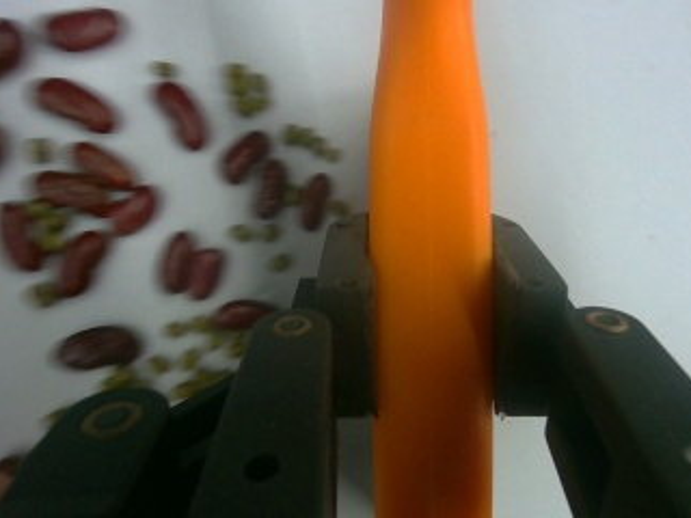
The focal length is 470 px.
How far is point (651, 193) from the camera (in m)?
0.197
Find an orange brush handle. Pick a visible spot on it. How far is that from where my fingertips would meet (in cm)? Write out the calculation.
Where the fingertips would meet: at (423, 286), depth ≈ 11.2 cm
Orange brush handle: at (428, 126), depth ≈ 6.8 cm
Forward = object depth − fingertip depth = 6.8 − 11.2 = -4.4 cm
Right of the fingertips ≈ -0.3 cm
Down from the fingertips ≈ -2.6 cm
Distance = √(forward² + right² + down²) = √((-4.4)² + (-0.3)² + (-2.6)²) = 5.1 cm
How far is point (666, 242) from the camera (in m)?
0.203
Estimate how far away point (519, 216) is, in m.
0.164
